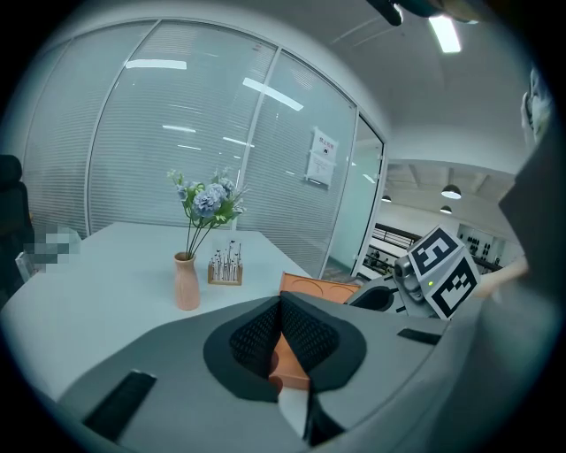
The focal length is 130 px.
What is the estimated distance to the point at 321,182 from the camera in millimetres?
1235

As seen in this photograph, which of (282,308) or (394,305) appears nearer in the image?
(282,308)

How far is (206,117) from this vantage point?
2.092 ft

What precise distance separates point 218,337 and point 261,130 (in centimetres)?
109.4

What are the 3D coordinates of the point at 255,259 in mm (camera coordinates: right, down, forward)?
(-124, 146, 575)

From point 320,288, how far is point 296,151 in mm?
1047

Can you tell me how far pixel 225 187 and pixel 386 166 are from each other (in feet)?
8.427

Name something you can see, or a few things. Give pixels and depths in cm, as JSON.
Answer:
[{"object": "box", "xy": [314, 286], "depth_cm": 34.7}]

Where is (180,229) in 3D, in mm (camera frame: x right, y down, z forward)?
(-627, 17, 703)

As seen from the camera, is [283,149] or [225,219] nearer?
[225,219]

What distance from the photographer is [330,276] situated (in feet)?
6.528

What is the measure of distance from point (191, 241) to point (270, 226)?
61.3 cm

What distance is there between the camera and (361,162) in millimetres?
1615

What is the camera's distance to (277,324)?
3.51 inches

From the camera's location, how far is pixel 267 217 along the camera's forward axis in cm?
105.5

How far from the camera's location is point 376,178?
187.1cm

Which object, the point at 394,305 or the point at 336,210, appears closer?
the point at 394,305

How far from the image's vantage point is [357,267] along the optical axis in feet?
6.938
